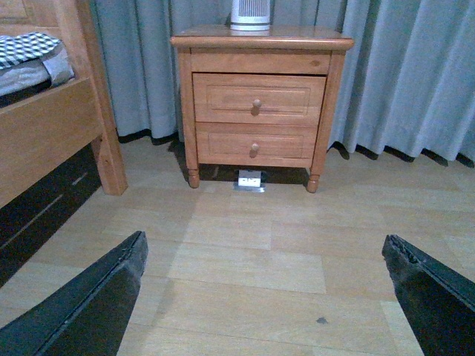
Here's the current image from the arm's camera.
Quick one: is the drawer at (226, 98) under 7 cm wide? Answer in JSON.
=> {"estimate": false}
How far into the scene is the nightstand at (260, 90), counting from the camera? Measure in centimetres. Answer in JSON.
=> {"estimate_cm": 84.3}
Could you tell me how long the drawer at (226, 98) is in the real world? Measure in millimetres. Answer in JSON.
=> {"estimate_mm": 366}
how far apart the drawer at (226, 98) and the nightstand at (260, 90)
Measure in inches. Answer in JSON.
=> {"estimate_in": 3.9}
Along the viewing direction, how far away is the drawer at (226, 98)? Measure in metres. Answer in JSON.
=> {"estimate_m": 0.860}
